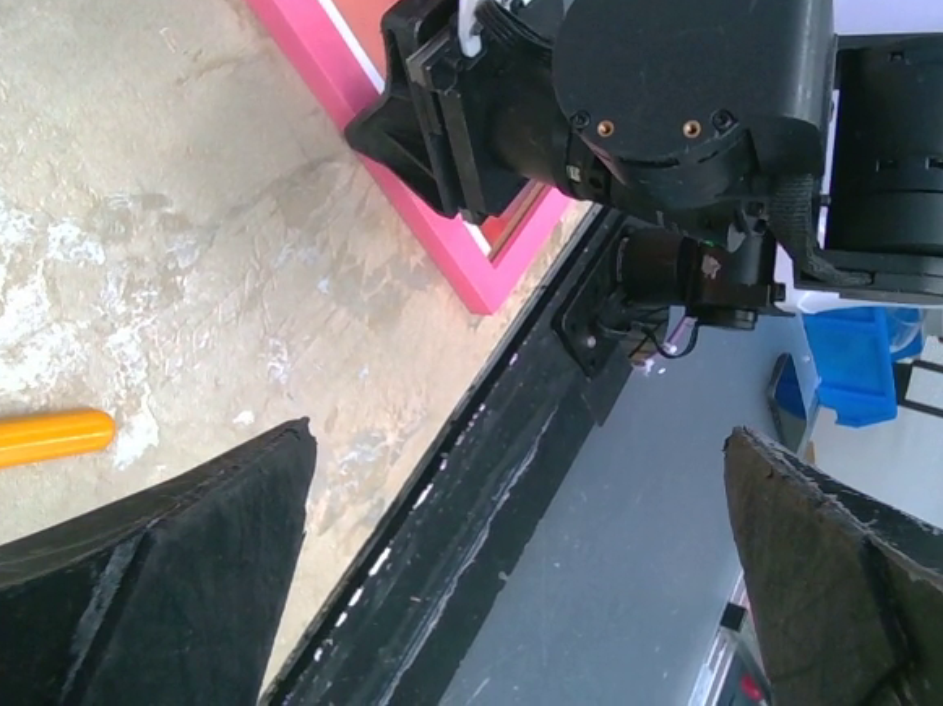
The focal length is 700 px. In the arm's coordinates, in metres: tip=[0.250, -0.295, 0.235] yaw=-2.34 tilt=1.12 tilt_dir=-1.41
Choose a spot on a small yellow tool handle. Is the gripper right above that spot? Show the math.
Small yellow tool handle: at (13, 442)
Where the gripper would land: (117, 365)
Gap right in the image ≈ -0.039 m
Gap up in the image ≈ -0.023 m
Image right, in the arm's axes = (cos(yaw), sin(yaw)) = (cos(-2.34), sin(-2.34)) = (-0.696, -0.718)
Image up, in the arm's axes = (-sin(yaw), cos(yaw)) = (0.718, -0.696)
Move = gap right · image right + gap up · image up = -0.039 · (-0.696, -0.718) + (-0.023) · (0.718, -0.696) = (0.011, 0.044) m
Target = tip + move = (0.250, -0.295) + (0.011, 0.044) = (0.261, -0.251) m
Distance to move = √(0.011² + 0.044²) = 0.045 m
Lined up (within 0.02 m)? 0.045 ≥ 0.02, so no
